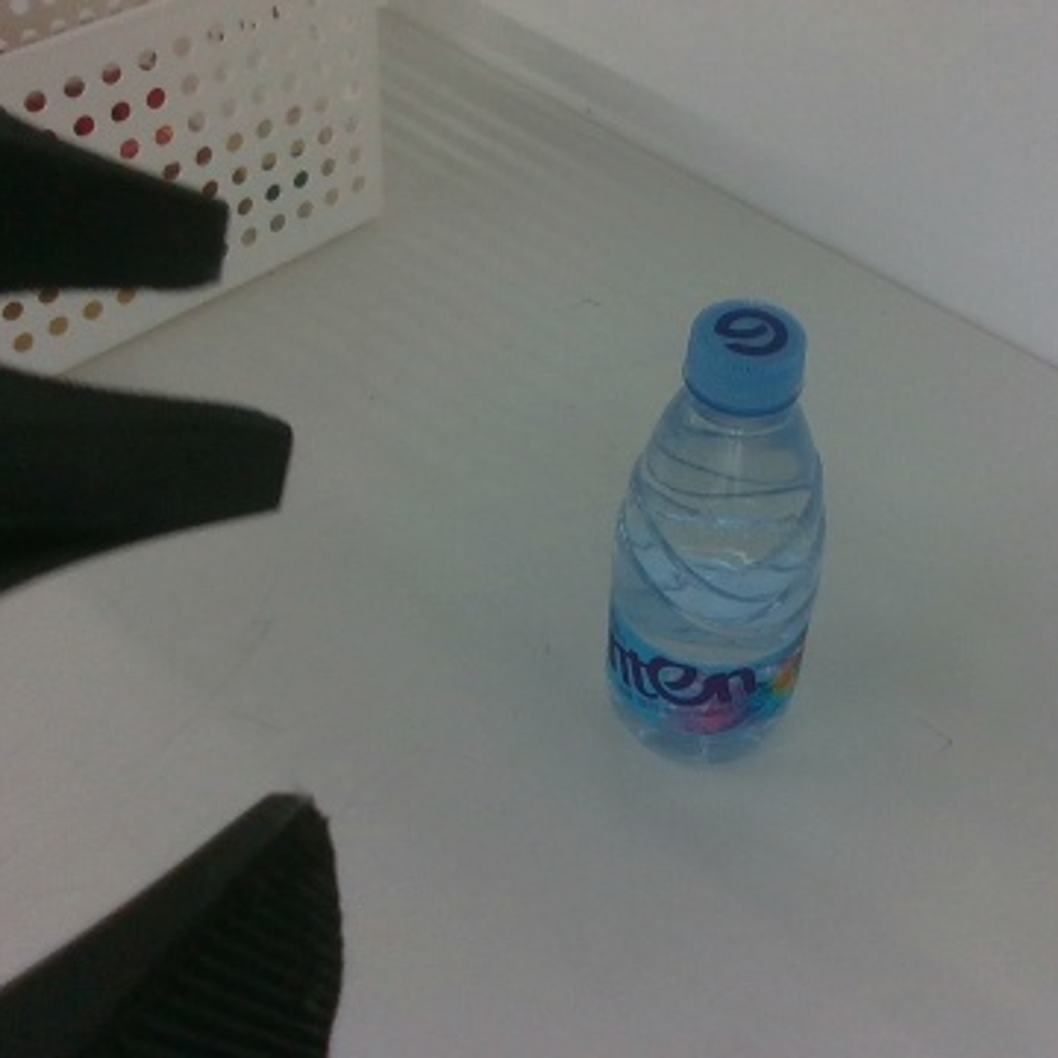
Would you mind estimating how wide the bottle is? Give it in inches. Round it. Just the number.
2
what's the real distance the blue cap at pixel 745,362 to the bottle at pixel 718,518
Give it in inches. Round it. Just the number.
2
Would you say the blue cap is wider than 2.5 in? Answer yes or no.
no
